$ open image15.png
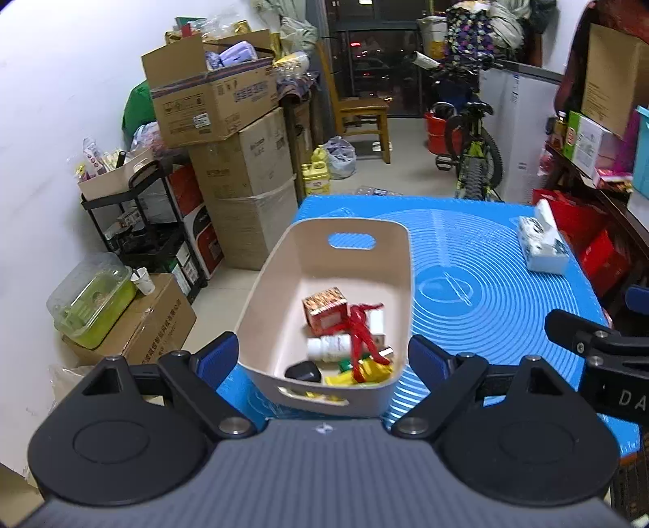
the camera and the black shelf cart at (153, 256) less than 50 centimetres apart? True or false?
false
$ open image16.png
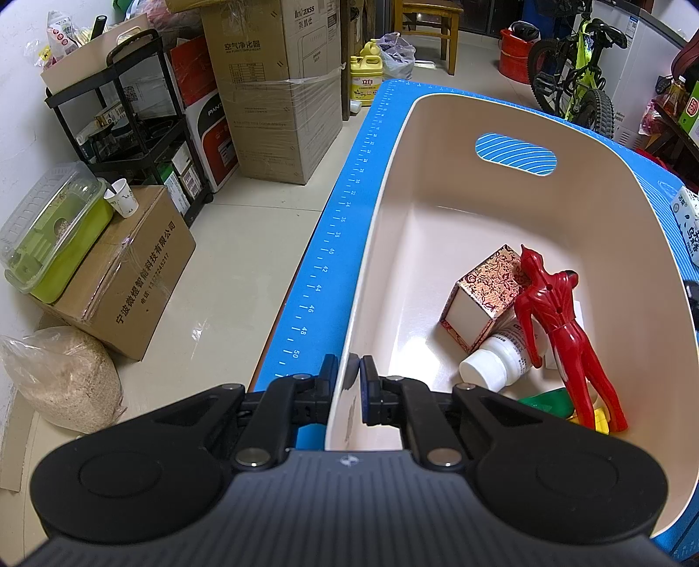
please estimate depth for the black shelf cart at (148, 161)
66.1 centimetres
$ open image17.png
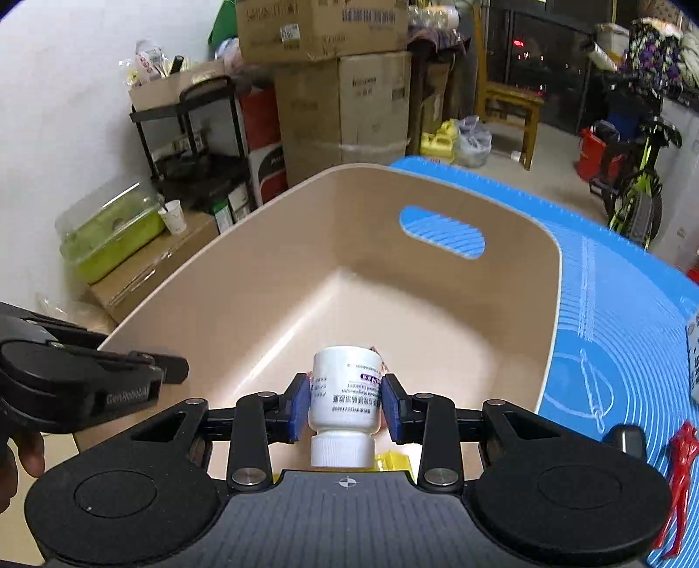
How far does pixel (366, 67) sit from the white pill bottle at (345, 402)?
92.7 centimetres
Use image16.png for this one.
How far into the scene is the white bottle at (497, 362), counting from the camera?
19.2 centimetres
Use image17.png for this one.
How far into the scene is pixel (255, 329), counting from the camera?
26.7 centimetres
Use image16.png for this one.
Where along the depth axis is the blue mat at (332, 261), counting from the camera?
27.8 centimetres
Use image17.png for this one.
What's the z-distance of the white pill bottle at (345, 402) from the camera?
12.0 centimetres
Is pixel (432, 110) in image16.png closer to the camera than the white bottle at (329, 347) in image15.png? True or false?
true
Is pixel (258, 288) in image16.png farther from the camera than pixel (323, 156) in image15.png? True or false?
false
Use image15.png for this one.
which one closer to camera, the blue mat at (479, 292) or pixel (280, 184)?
the blue mat at (479, 292)
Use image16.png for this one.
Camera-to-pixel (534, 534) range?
3.4 centimetres
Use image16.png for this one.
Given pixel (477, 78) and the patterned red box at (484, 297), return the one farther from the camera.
pixel (477, 78)
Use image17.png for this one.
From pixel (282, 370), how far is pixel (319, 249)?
11.8 centimetres
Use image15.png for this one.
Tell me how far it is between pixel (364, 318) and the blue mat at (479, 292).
23.8 centimetres
